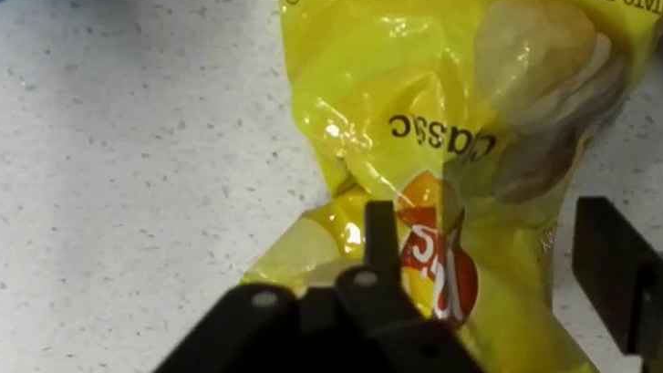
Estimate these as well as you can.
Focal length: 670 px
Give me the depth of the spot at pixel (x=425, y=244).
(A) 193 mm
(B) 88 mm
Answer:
A
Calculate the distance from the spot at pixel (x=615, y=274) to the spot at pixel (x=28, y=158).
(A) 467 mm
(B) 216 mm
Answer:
B
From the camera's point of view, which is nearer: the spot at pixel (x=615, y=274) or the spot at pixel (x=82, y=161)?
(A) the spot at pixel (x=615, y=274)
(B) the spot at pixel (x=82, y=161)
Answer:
A
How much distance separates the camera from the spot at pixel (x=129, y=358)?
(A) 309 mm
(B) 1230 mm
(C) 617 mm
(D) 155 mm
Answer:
A
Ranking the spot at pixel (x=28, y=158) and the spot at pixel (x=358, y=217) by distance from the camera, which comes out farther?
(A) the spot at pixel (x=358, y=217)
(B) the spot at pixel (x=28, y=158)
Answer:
B
